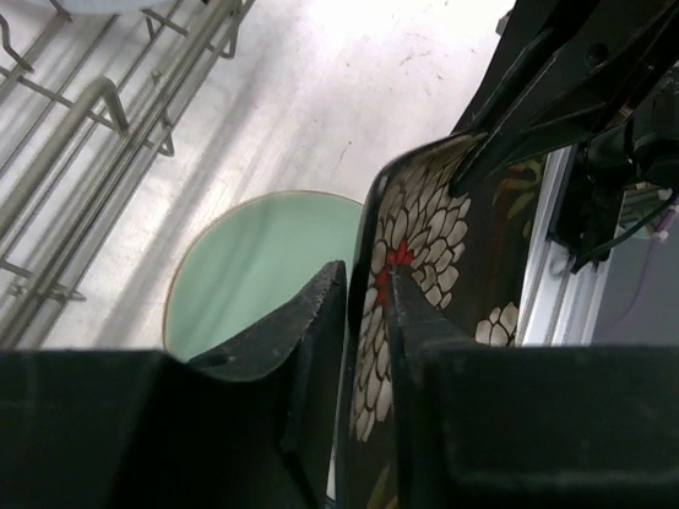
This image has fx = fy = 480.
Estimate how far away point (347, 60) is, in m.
0.43
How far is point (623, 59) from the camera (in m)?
0.18
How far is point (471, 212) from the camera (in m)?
0.24
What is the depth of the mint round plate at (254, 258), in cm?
36.2
